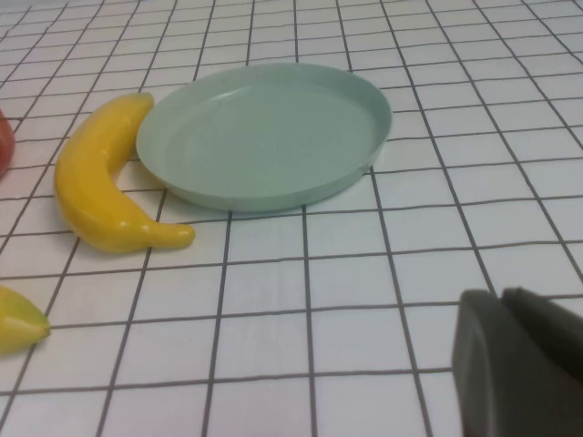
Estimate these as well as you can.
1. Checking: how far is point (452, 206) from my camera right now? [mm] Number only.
355
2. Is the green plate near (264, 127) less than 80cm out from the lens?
yep
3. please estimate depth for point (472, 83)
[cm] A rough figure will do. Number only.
49
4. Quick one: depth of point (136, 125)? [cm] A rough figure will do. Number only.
42
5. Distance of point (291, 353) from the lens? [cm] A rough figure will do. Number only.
28
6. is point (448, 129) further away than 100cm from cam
nope
